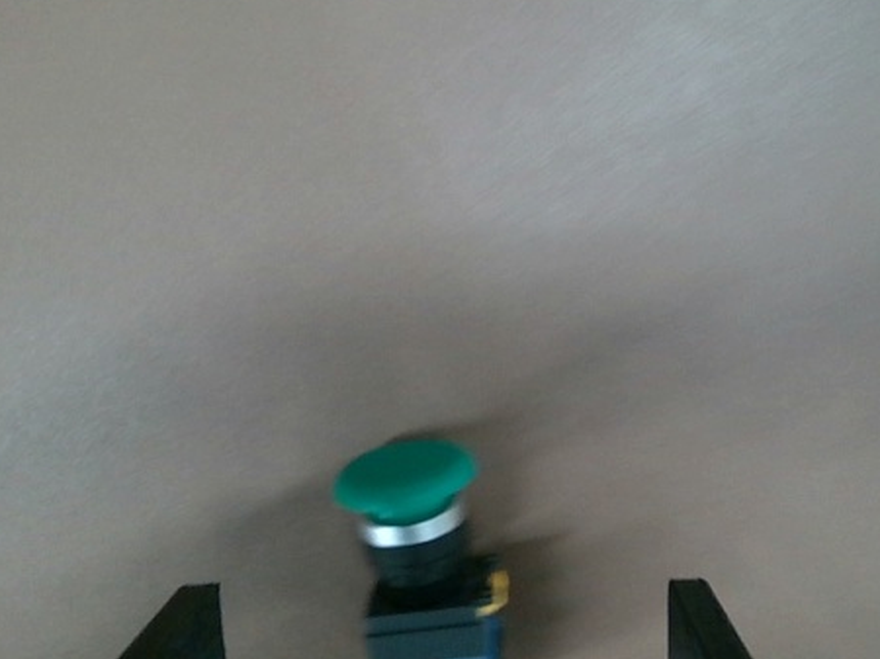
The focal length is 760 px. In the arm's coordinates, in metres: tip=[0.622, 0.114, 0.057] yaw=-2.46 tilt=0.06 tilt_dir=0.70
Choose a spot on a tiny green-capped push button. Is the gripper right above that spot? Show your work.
Tiny green-capped push button: at (401, 482)
Where the gripper would land: (466, 510)
Error right in the image: about -0.018 m
Error up in the image: about 0.009 m
Image right, in the arm's axes = (cos(yaw), sin(yaw)) = (cos(-2.46), sin(-2.46)) = (-0.777, -0.630)
Image up, in the arm's axes = (-sin(yaw), cos(yaw)) = (0.630, -0.777)
Move = error right * image right + error up * image up = -0.018 * (-0.777, -0.630) + 0.009 * (0.630, -0.777) = (0.020, 0.004) m
Target = tip + move = (0.622, 0.114) + (0.020, 0.004) = (0.642, 0.118) m
Length of the move = sqrt(0.020^2 + 0.004^2) = 0.02040 m
Lined up (within 0.02 m)? 0.02040 >= 0.02, so no
